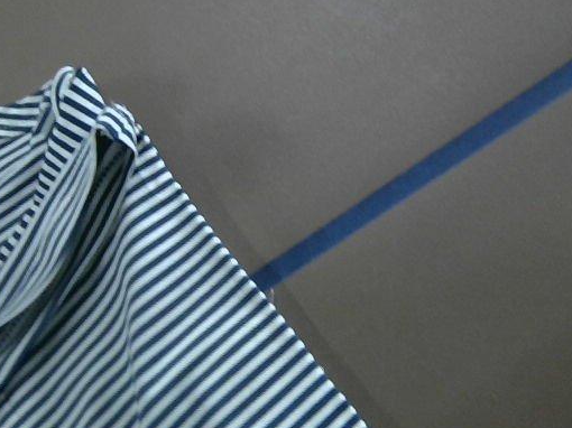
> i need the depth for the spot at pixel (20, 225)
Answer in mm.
242 mm
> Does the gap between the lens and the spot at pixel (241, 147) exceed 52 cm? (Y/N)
N
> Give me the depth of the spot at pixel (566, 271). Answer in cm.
19.0 cm
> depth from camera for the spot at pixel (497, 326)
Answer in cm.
19.5 cm
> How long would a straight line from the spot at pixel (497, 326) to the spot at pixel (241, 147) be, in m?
0.131 m
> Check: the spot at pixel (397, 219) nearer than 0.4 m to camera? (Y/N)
Y
